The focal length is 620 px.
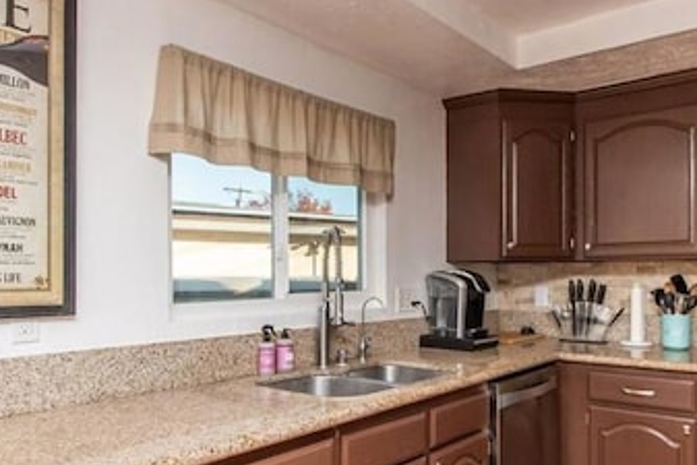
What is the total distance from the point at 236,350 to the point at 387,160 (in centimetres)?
123

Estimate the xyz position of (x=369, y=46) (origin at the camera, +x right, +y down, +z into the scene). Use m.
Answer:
(0.10, -0.79, 2.70)

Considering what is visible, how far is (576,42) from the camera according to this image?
277cm

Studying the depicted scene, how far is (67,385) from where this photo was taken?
1.79m

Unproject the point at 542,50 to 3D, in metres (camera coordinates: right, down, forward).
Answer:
(0.90, -0.83, 2.88)

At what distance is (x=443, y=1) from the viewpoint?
2.47 m

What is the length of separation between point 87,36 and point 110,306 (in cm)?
81

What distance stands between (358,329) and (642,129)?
1733 mm

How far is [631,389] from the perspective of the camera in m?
2.66

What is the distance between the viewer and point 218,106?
87.7 inches

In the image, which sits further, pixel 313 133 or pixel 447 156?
pixel 447 156

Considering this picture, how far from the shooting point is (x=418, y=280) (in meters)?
3.21

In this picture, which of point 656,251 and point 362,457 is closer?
point 362,457

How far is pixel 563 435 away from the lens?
9.33ft

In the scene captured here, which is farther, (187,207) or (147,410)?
(187,207)

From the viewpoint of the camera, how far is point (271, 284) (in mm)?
2560

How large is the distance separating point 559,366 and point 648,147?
118cm

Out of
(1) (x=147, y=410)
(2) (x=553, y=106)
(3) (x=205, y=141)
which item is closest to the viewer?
(1) (x=147, y=410)

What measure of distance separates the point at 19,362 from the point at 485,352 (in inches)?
76.4

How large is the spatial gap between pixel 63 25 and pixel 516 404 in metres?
2.09

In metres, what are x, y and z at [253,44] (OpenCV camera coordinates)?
(-0.35, -0.71, 2.43)

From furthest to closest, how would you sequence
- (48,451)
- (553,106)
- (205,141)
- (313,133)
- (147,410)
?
(553,106)
(313,133)
(205,141)
(147,410)
(48,451)

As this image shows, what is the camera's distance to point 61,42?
1859mm
